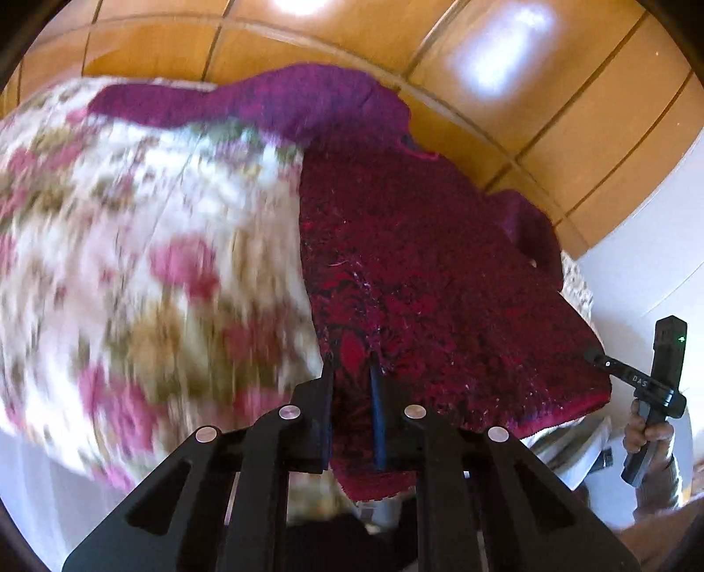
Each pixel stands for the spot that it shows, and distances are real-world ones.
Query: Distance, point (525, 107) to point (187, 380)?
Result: They're about 82.6 cm apart.
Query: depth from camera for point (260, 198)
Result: 25.3 cm or so.
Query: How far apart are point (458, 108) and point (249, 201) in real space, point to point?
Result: I'd say 56.1 cm.
